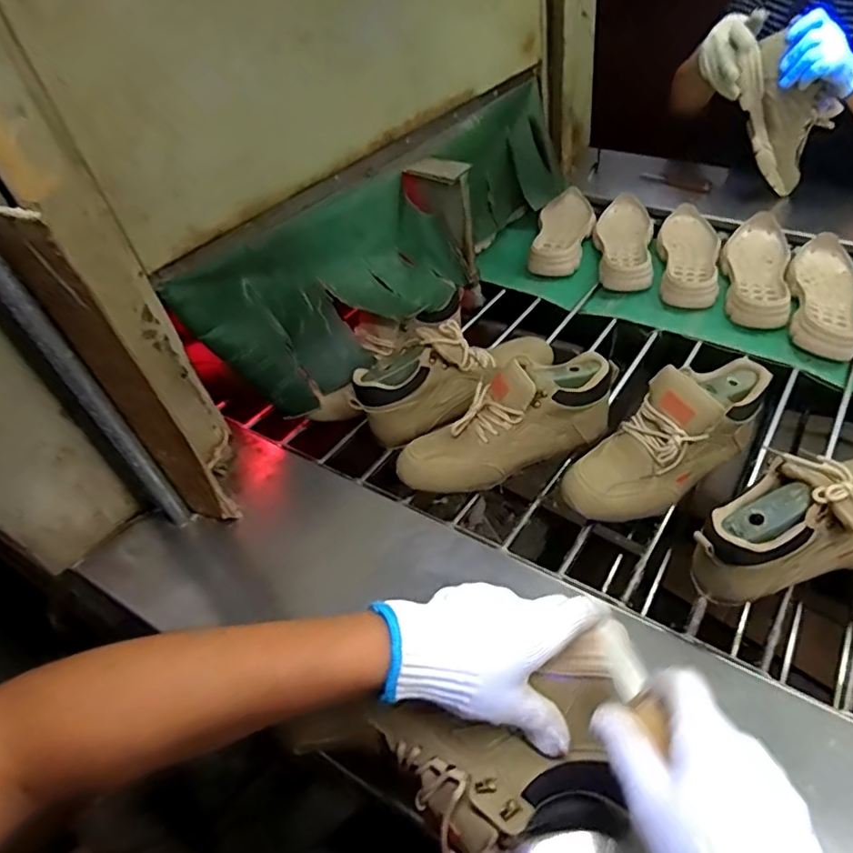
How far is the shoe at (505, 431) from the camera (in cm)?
70.0
